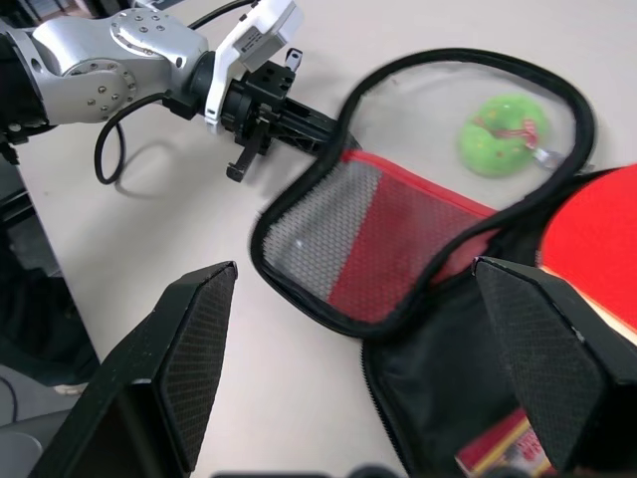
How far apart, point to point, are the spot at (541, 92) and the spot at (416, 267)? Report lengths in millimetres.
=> Approximately 190 mm.
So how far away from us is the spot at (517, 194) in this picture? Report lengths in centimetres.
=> Close to 26.4 cm.
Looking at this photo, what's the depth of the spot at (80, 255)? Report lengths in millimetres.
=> Close to 311 mm.
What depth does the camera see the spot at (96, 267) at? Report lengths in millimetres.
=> 302 mm or so.
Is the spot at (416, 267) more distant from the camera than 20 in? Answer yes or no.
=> No.
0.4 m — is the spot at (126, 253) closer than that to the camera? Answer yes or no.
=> Yes.
